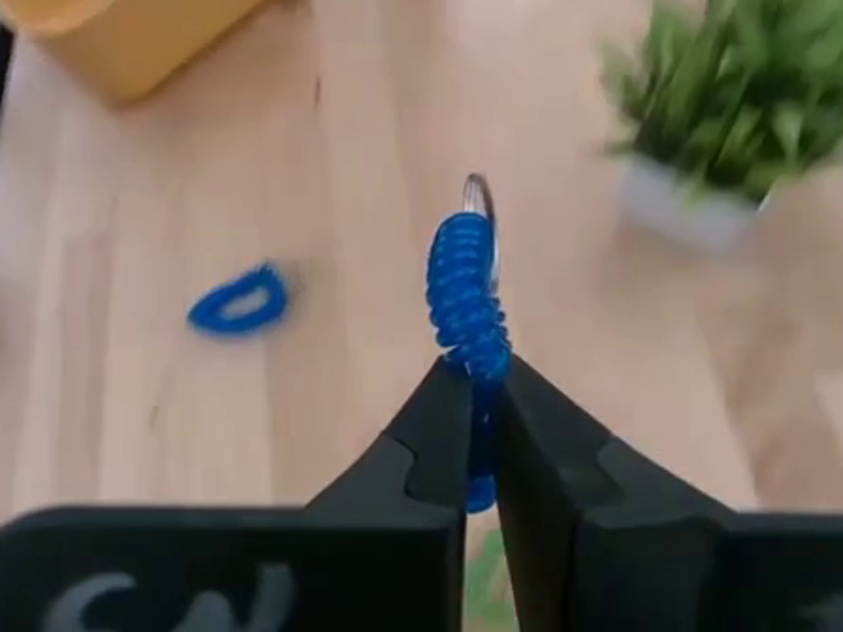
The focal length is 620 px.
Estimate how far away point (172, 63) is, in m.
0.420
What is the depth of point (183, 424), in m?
0.330
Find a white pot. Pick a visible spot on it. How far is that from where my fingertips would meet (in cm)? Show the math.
Where the fingertips would meet: pixel (482, 398), depth: about 10.9 cm
White pot: pixel (706, 221), depth: about 29.4 cm
Ahead = object depth - fingertip depth = 29.4 - 10.9 = 18.5 cm
Right of the fingertips: about 12.6 cm
Down from the fingertips: about -5.3 cm
Straight-line distance = sqrt(ahead^2 + right^2 + down^2) = sqrt(18.5^2 + 12.6^2 + (-5.3)^2) = 23.0 cm
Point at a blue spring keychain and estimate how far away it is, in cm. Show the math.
Position in the image: (463, 258)
Opposite edges: (455, 213), (491, 505)
Apparent size = sqrt((491 - 455)^2 + (505 - 213)^2) = 294 px
Actual size: about 5.2 cm
Distance = focal length * actual size / apparent size = 620 * 5.2 / 294 = 11.0 cm
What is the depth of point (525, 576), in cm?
8.1
